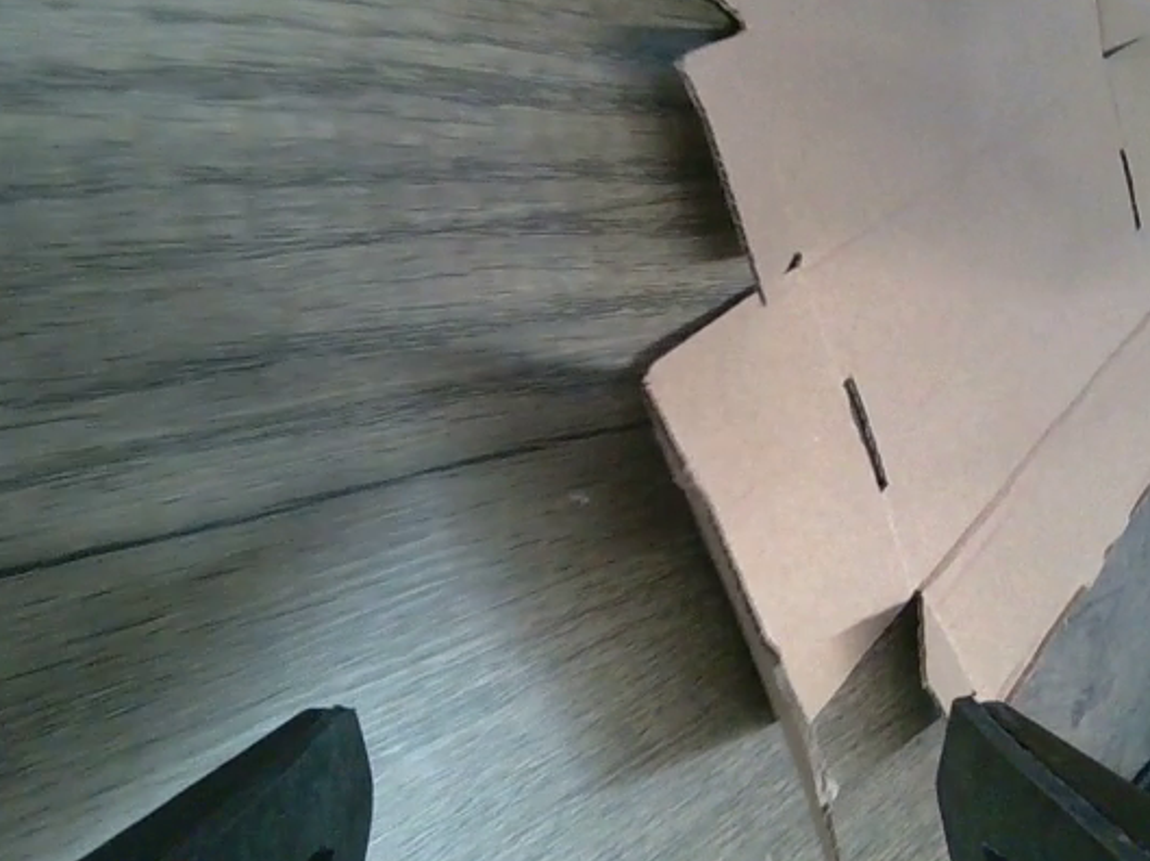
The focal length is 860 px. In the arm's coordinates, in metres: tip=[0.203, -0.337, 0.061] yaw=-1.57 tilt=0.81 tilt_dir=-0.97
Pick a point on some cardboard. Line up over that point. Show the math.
Cardboard: at (985, 144)
Going straight down, the gripper lands at: (435, 660)
Error right in the picture ~ 0.169 m
Error up in the picture ~ 0.117 m
Picture right, in the arm's axes = (cos(yaw), sin(yaw)) = (cos(-1.57), sin(-1.57)) = (0.001, -1.000)
Picture up, in the arm's axes = (-sin(yaw), cos(yaw)) = (1.000, 0.001)
Move = error right * picture right + error up * picture up = 0.169 * (0.001, -1.000) + 0.117 * (1.000, 0.001) = (0.117, -0.169) m
Target = tip + move = (0.203, -0.337) + (0.117, -0.169) = (0.320, -0.506) m
Distance to move = sqrt(0.117**2 + (-0.169)**2) = 0.206 m
Lined up already (within 0.02 m)? 0.206 >= 0.02, so no
